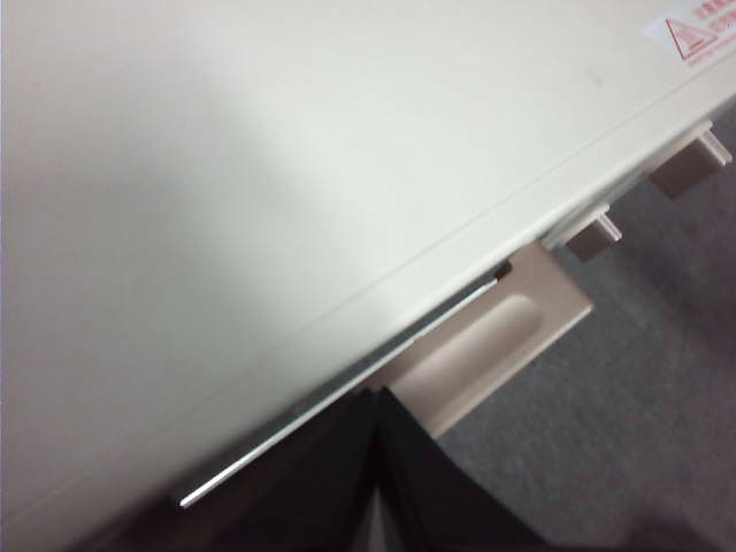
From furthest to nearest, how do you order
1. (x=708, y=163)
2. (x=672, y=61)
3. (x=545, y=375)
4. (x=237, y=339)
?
(x=545, y=375) → (x=708, y=163) → (x=672, y=61) → (x=237, y=339)

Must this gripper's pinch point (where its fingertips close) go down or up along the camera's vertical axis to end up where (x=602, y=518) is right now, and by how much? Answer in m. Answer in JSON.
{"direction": "down", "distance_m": 0.118}

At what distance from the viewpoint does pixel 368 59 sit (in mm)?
112

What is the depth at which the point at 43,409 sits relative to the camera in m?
0.087

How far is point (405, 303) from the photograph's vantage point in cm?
10.1

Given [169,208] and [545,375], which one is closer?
[169,208]

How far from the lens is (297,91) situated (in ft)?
0.356

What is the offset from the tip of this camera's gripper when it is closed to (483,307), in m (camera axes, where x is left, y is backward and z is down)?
(-0.028, -0.019, -0.021)

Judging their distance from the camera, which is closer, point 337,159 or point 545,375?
point 337,159

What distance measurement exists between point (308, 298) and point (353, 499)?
1.42 inches

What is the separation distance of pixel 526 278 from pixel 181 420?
0.324 feet

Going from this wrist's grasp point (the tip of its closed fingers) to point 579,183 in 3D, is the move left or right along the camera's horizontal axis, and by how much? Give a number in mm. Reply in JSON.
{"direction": "right", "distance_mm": 42}

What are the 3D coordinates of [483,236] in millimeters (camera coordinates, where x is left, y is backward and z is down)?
(-22, -106, -8)

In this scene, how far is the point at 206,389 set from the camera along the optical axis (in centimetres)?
9.2

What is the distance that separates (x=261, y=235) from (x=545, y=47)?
0.077 meters

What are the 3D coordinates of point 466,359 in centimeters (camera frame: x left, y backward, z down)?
(-2.3, -13.6, 2.2)

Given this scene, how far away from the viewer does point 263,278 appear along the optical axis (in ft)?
0.321

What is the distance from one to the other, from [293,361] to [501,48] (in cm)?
8.2

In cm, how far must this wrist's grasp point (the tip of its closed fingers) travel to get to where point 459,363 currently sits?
2.5

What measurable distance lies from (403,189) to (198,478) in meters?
0.068

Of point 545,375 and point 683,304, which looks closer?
point 545,375

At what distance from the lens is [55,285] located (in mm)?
93

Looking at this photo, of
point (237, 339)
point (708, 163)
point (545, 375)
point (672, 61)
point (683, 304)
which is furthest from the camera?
point (683, 304)

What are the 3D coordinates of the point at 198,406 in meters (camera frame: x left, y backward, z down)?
(0.031, -0.091, 0.023)

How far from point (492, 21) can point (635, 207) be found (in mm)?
347

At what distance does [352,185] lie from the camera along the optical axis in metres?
0.105

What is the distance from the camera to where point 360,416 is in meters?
0.105
